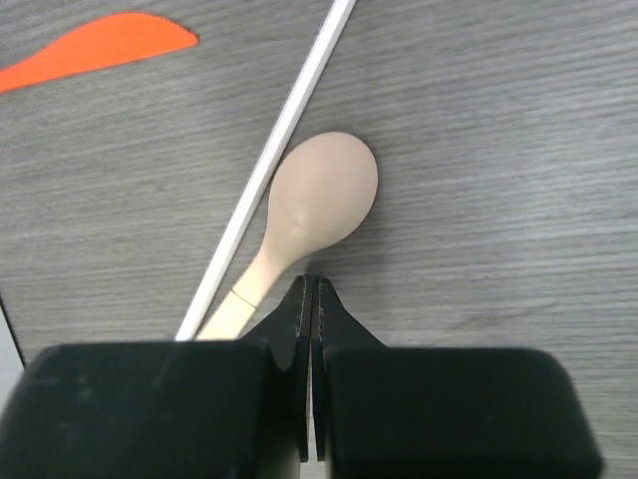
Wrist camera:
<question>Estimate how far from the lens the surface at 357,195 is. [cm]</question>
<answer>Maybe 13.0 cm.</answer>
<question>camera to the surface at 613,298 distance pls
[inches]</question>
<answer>Approximately 5.1 in.</answer>
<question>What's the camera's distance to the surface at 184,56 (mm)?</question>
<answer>129 mm or so.</answer>
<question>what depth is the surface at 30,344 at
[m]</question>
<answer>The depth is 0.198 m.</answer>
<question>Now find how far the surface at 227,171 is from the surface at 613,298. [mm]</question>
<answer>That's roughly 140 mm.</answer>
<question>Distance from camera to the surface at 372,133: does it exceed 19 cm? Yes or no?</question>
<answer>No</answer>
